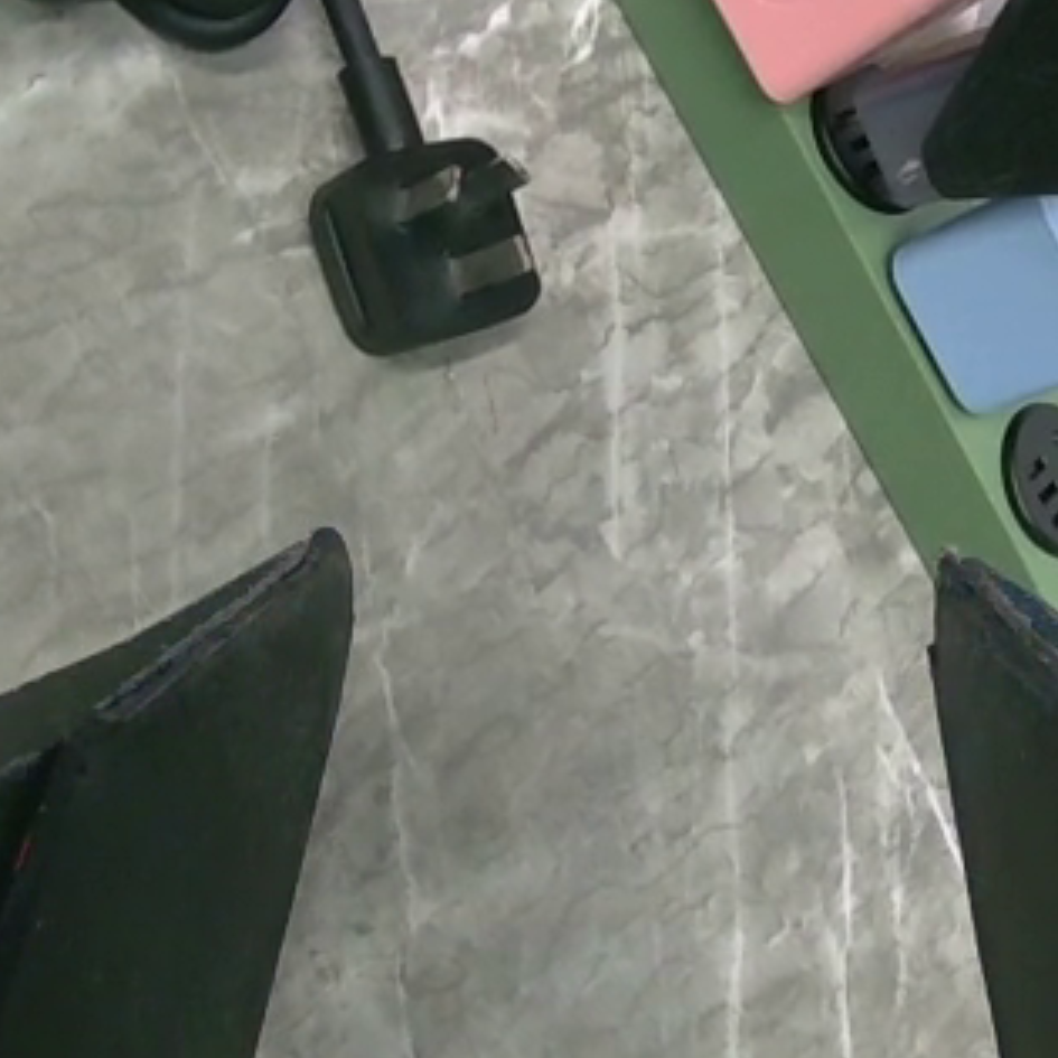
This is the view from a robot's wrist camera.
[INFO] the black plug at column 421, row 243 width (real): 0.037 meters
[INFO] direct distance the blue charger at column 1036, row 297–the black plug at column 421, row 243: 0.121 meters
